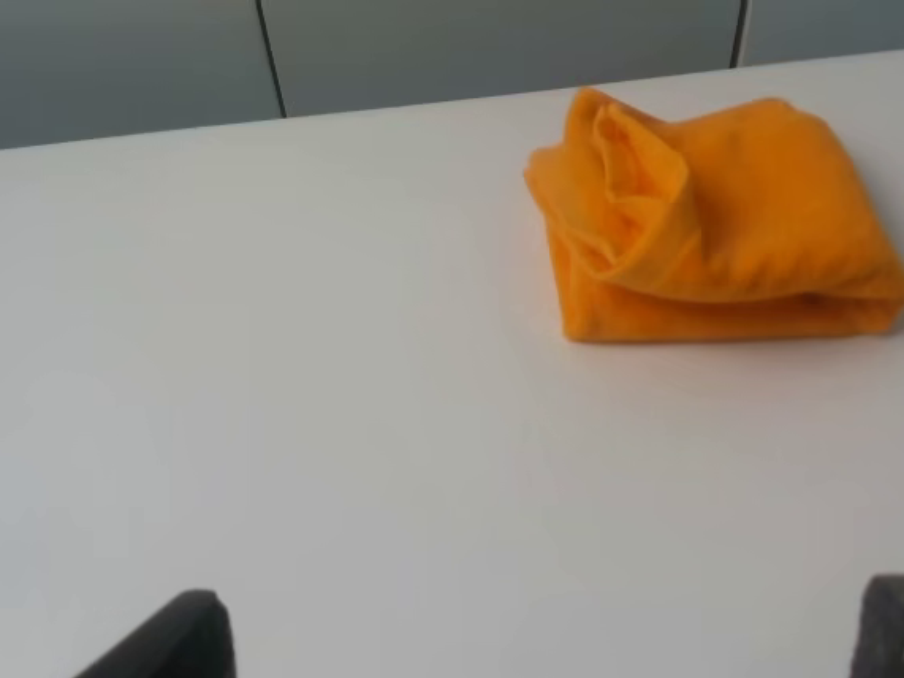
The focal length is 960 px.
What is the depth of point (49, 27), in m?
0.708
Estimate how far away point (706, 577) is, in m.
0.439
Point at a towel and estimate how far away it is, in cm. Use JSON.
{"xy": [725, 225], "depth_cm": 50.2}
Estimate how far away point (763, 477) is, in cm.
47.3
